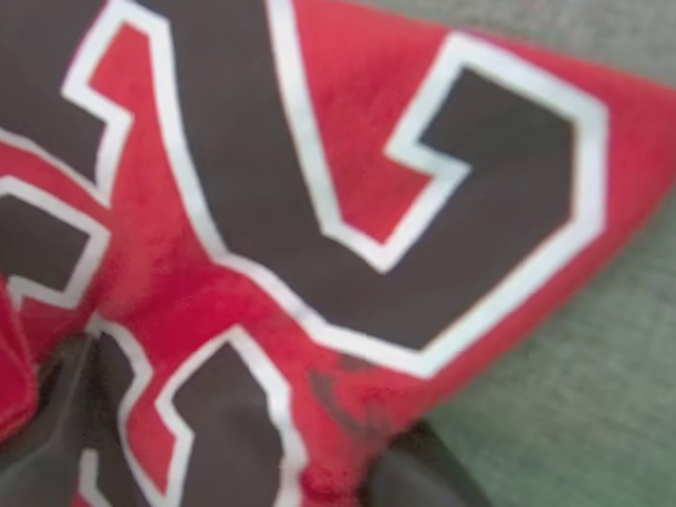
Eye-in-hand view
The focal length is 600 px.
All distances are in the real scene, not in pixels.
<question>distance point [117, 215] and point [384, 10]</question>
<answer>4.7 centimeters</answer>
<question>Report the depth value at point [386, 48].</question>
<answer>7.8 centimeters</answer>
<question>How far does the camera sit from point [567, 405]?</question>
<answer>7.7 centimeters</answer>
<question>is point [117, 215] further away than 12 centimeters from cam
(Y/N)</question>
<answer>N</answer>
